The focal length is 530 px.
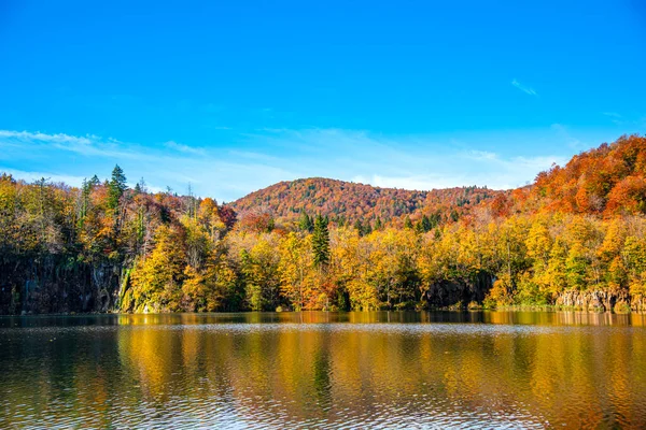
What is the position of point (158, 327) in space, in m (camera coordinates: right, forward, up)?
(-18.85, 61.03, -12.92)

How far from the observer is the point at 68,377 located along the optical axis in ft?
95.1

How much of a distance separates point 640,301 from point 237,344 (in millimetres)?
65132

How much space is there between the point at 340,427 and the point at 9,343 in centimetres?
3696

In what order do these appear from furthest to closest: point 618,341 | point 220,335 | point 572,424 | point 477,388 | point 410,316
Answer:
point 410,316
point 220,335
point 618,341
point 477,388
point 572,424

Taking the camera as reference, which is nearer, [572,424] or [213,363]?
[572,424]

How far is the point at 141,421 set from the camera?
20.4 meters

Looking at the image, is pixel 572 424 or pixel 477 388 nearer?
pixel 572 424

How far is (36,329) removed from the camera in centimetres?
5869

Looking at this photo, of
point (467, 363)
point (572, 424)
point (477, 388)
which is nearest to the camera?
point (572, 424)

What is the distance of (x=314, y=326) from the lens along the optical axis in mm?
60531

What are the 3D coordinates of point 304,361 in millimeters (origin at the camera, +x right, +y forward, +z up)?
(-1199, 33812, -9348)

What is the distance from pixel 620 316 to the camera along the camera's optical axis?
67.3m

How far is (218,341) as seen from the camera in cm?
4509

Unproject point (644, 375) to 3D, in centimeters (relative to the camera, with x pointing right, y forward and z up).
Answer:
(1672, 2766, -837)

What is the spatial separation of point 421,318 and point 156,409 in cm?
5430

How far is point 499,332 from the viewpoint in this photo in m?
49.1

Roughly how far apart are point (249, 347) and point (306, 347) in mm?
4357

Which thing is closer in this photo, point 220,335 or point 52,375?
point 52,375

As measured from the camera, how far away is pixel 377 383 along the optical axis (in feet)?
88.9

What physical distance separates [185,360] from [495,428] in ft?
71.1

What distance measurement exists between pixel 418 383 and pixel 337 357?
933 cm

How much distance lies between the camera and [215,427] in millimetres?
19766
